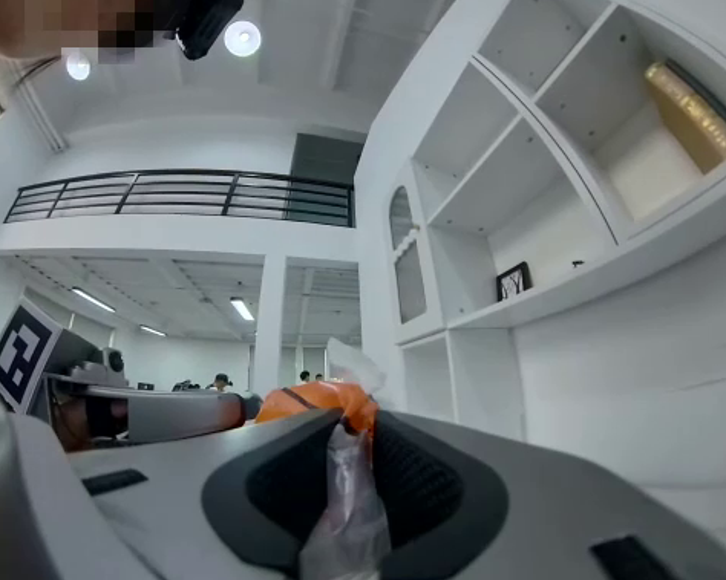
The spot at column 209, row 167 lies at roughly 282.0 centimetres from the camera.
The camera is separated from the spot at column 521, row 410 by 51.4 centimetres.
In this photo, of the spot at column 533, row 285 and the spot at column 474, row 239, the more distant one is the spot at column 474, row 239.
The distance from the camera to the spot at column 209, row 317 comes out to 466.0 centimetres.
